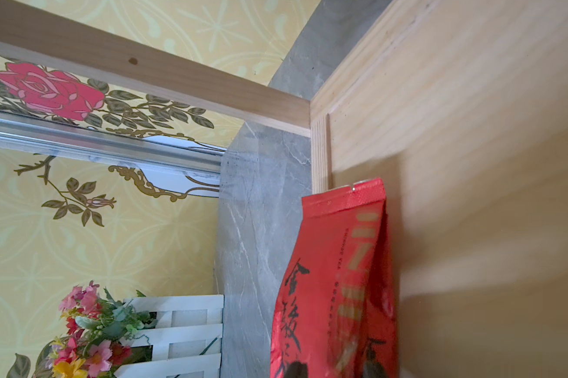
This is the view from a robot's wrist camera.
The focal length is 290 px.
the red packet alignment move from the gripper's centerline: right 0.00 m, up 0.01 m
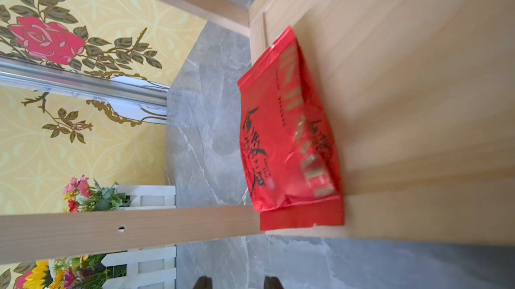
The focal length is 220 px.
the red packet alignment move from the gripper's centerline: right 0.03 m, up 0.04 m
